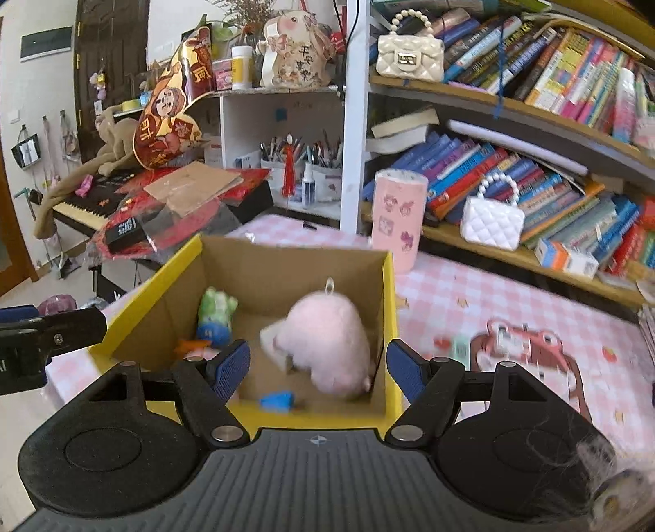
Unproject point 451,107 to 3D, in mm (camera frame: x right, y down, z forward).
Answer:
(283, -343, 528)

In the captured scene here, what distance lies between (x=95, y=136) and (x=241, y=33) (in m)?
1.579

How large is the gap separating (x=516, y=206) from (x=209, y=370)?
0.629 meters

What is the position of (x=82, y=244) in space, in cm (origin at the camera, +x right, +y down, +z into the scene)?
(-199.4, -23.1, 204.1)

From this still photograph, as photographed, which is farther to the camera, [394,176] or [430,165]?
[430,165]

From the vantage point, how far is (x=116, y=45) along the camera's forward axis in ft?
3.646

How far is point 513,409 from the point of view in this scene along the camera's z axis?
5.7 cm

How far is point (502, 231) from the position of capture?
506mm

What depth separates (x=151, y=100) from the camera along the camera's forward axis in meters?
0.709

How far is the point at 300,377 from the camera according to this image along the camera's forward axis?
32.3 cm

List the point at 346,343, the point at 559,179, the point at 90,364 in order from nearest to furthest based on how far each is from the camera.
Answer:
the point at 346,343 < the point at 90,364 < the point at 559,179

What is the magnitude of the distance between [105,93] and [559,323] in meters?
2.299

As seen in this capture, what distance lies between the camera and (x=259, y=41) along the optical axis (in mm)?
482

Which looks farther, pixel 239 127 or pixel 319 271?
pixel 239 127

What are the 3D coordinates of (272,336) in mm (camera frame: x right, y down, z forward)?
(-49, 73, 338)

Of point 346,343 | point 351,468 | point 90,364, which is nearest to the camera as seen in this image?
point 351,468

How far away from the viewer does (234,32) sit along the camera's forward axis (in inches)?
29.24

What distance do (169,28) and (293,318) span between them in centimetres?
145.1

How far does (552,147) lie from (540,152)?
0.251 ft

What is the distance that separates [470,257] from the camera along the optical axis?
620mm

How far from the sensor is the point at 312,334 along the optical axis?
27.9cm

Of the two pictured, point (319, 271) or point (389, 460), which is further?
point (319, 271)

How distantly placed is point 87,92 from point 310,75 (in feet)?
6.682
